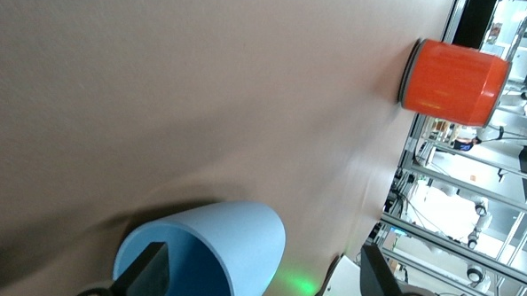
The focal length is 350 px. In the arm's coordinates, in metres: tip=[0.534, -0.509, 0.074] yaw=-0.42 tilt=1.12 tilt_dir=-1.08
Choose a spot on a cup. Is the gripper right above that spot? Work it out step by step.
Cup: pixel (232, 260)
Where the gripper would land: (206, 232)
Error right in the image ≈ 0.000 m
Error up in the image ≈ -0.013 m
Image right, in the arm's axes = (cos(yaw), sin(yaw)) = (cos(-0.42), sin(-0.42)) = (0.913, -0.408)
Image up, in the arm's axes = (-sin(yaw), cos(yaw)) = (0.408, 0.913)
Move = error right × image right + error up × image up = 0.000 × (0.913, -0.408) + (-0.013) × (0.408, 0.913) = (-0.005, -0.012) m
Target = tip + move = (0.534, -0.509) + (-0.005, -0.012) = (0.529, -0.521) m
Distance to move = √((-0.005)² + (-0.012)²) = 0.013 m
Lined up (within 0.02 m)? 0.013 < 0.02, so yes
